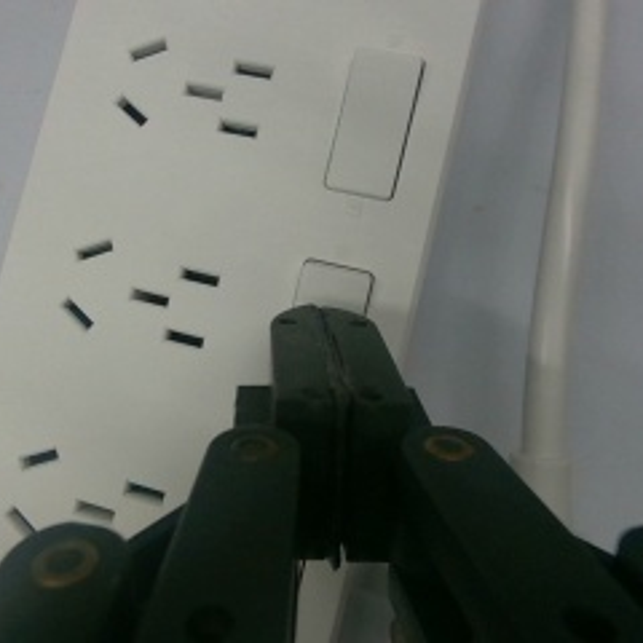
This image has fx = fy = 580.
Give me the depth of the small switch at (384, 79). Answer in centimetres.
Around 11.6 centimetres.
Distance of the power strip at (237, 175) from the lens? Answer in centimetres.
Around 11.9 centimetres.
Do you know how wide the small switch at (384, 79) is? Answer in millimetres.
Around 13 millimetres.
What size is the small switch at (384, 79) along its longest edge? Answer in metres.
Around 0.030 metres.
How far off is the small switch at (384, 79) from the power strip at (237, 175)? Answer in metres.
Around 0.035 metres.
